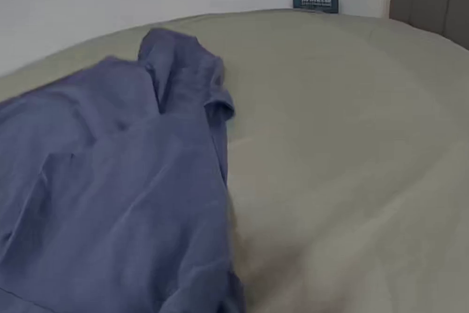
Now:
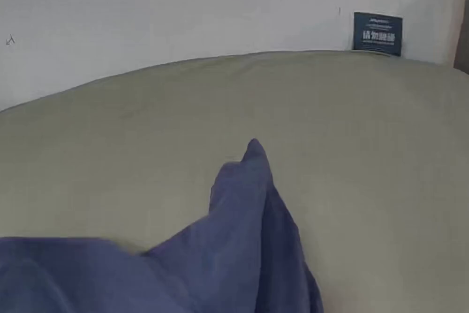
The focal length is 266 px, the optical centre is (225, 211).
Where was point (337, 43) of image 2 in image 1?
[278, 4]
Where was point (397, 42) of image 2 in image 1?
[333, 2]
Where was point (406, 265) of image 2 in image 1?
[309, 92]
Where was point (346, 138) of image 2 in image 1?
[266, 45]
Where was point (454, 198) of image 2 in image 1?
[360, 68]
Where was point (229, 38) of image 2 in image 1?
[182, 6]
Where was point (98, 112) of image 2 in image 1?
[66, 62]
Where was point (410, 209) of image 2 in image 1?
[315, 70]
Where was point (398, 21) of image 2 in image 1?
out of view
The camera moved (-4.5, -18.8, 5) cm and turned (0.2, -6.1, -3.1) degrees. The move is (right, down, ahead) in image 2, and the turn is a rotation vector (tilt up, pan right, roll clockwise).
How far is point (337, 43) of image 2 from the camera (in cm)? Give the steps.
Match in image 1: (278, 4)
Lens distortion: too large to triangulate
Estimated depth ~ 68.5 cm
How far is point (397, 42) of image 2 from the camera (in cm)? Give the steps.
Match in image 1: (333, 2)
Lens distortion: too large to triangulate
Estimated depth ~ 63.8 cm
